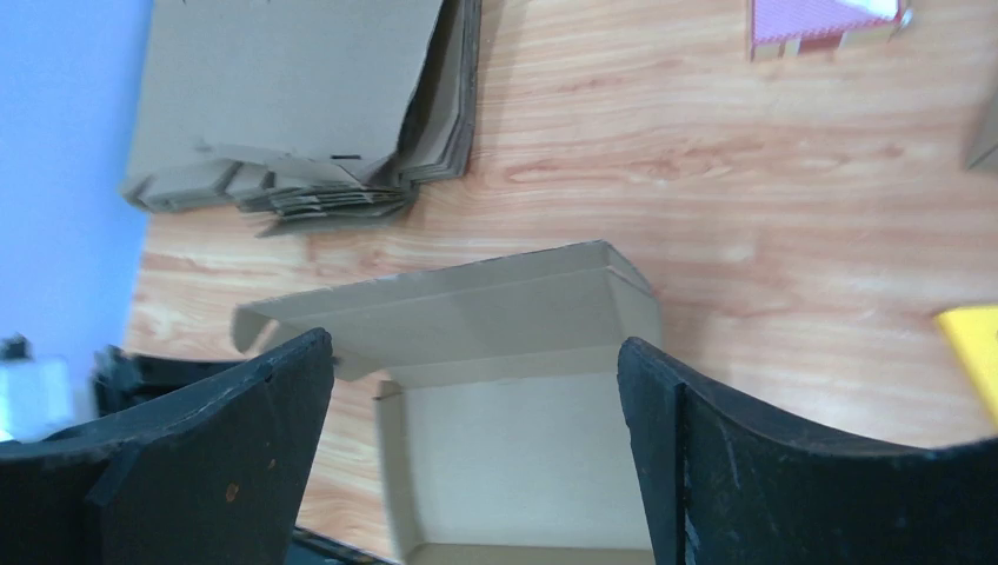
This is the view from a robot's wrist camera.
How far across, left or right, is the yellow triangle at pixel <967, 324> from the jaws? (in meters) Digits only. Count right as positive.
+0.287

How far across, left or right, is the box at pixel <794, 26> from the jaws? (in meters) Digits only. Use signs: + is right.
+0.222

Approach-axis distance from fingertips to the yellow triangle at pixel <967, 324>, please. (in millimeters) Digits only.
89

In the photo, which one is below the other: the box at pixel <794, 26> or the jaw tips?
the jaw tips

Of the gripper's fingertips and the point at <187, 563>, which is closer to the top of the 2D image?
the gripper's fingertips

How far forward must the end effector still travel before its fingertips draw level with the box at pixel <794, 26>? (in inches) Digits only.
11.4

